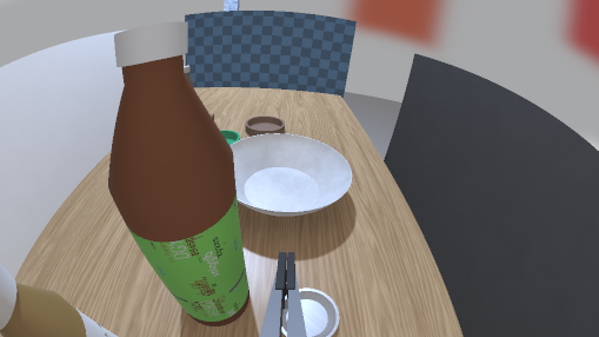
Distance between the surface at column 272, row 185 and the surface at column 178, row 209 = 23.5 cm
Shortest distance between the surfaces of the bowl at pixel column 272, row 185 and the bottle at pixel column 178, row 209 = 4.8 cm
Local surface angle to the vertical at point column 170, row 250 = 0°
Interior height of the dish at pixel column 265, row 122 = 1.4 cm
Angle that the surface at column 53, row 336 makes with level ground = 66°
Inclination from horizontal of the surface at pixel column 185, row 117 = 64°
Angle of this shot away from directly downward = 57°
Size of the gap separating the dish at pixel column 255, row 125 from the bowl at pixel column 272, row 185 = 7.7 cm
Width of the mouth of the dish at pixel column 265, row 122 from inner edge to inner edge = 7.3 cm
